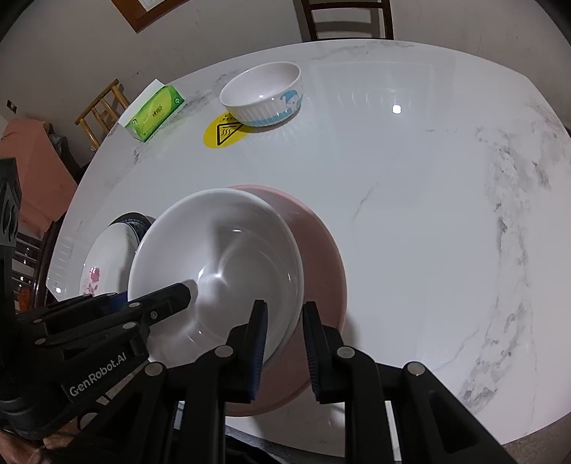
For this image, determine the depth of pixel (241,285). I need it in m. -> 0.166 m, roughly.
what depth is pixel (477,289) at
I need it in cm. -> That's 15.2 cm.
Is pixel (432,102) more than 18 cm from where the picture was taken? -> yes
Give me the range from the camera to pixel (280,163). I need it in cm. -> That's 26.8 cm.
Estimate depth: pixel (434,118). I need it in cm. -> I'd say 23.7 cm.
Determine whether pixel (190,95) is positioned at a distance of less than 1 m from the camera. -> yes
